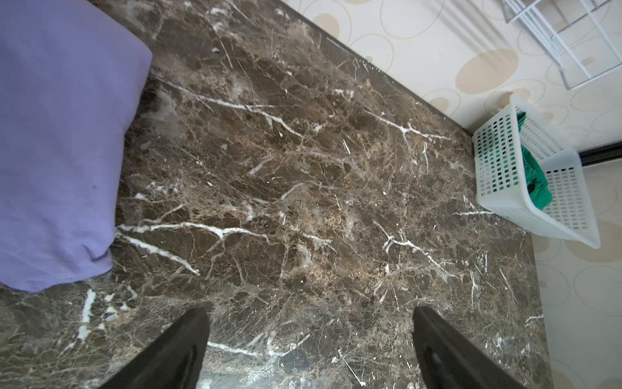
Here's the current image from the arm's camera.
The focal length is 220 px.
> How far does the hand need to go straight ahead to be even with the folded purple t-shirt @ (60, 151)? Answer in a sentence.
The folded purple t-shirt @ (60, 151) is 11.1 centimetres ahead.
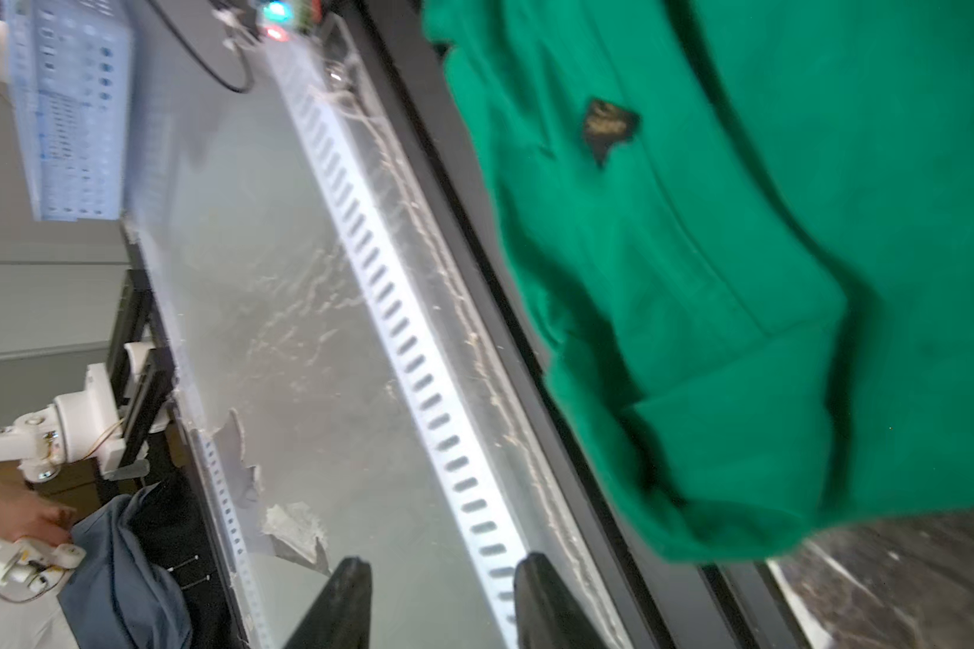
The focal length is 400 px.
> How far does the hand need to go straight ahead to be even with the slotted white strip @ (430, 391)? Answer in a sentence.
The slotted white strip @ (430, 391) is 12.1 centimetres ahead.
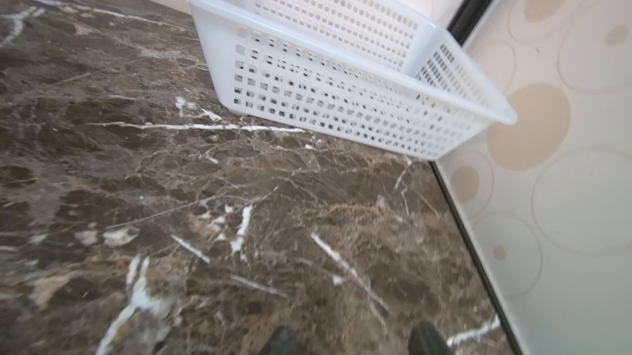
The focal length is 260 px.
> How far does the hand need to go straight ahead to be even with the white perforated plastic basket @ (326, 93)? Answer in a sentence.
The white perforated plastic basket @ (326, 93) is 19.1 centimetres ahead.
